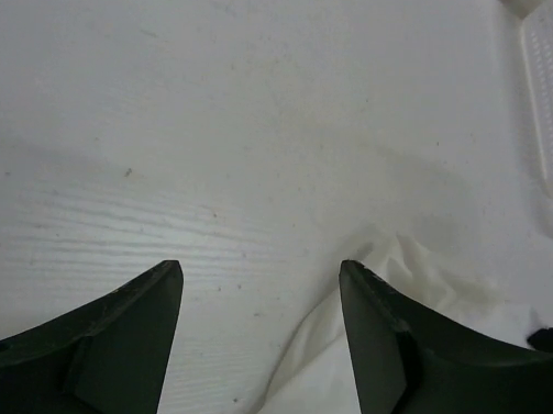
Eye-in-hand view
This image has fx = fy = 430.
The distance between the lens and the point at (x=455, y=158) is 43.9 centimetres.
The distance between the lens and the point at (x=132, y=56) is 24.2 centimetres.
In camera coordinates, the point at (x=342, y=26) has a depth of 36.9 centimetres.
Between the point at (x=289, y=41) and the point at (x=170, y=113), the one lying at greater depth is the point at (x=289, y=41).
